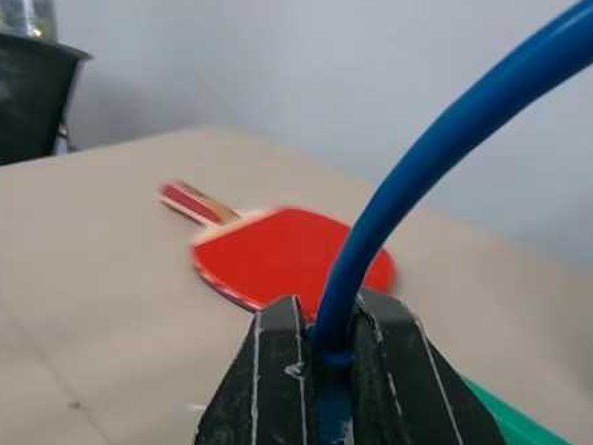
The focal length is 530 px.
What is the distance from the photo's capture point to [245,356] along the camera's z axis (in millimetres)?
73

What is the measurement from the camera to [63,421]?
0.285m

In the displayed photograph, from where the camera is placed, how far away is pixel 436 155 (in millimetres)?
67

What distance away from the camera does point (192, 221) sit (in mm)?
524

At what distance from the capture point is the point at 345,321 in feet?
0.272

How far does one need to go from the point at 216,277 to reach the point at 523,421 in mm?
256

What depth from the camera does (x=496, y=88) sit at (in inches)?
2.49

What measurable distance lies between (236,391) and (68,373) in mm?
297

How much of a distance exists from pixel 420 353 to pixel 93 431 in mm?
264

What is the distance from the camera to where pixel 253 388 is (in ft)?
0.217

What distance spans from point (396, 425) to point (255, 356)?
2.1 centimetres

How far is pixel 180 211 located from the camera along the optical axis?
0.539m

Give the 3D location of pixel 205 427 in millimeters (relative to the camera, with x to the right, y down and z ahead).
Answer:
(-12, 27, 67)

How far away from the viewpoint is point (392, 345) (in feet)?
0.242

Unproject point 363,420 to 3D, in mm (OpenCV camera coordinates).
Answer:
(9, 28, 74)

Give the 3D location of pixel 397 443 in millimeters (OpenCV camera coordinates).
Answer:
(12, 26, 60)

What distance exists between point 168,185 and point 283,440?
52.4cm
